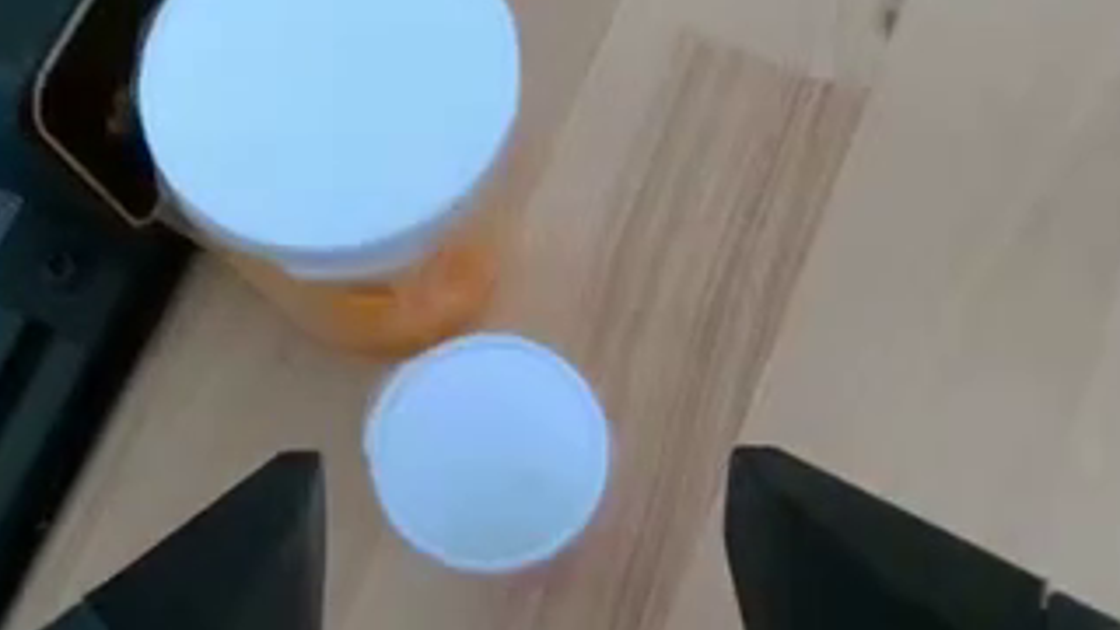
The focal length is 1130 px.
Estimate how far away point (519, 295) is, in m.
0.195
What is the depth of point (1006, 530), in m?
0.176
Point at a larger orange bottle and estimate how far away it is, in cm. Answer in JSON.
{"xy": [334, 127], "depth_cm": 13.2}
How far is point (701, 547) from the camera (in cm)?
18.0
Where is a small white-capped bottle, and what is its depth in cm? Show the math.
Position in the image: (488, 446)
Edge pixels: (365, 453), (610, 453)
Span in pixels = 610 - 365 = 245 px
Real span ≈ 2.7 cm
Distance from the camera = focal length * real span / span in pixels = 1130 * 2.7 / 245 = 12.5 cm
